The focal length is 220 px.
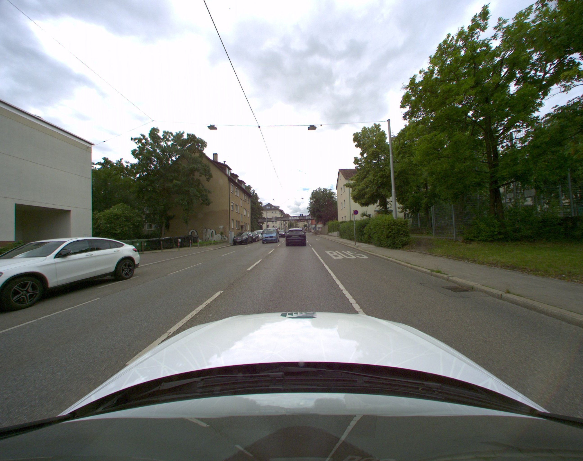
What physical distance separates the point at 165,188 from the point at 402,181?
3255 cm

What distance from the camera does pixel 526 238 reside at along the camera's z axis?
10.4m

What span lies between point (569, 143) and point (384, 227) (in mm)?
9056

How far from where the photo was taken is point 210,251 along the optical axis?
1955 cm

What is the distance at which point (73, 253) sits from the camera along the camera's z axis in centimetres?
617

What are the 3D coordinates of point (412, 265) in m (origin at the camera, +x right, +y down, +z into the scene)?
(4.38, 1.33, 8.17)

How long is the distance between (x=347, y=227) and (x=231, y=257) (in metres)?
15.9

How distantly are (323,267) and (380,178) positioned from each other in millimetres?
16978

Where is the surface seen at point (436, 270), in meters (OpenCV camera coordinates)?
(4.46, 1.28, 6.90)

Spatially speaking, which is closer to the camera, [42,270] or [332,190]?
[42,270]

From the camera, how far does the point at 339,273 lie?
7.40 metres

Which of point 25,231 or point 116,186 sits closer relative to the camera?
point 25,231

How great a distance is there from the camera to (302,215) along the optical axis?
226 feet

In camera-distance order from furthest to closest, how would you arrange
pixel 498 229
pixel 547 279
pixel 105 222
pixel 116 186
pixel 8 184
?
pixel 116 186 → pixel 105 222 → pixel 8 184 → pixel 498 229 → pixel 547 279

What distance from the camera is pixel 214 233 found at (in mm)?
32878

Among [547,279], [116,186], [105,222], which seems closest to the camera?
[547,279]

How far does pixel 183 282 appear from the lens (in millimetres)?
6758

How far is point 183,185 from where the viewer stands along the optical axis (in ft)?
92.6

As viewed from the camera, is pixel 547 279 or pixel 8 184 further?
pixel 8 184

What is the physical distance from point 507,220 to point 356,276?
922cm

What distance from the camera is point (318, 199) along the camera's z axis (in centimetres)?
6070

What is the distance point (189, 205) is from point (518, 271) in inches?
1205

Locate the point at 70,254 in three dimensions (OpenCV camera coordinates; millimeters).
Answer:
(-6303, 710, 6115)
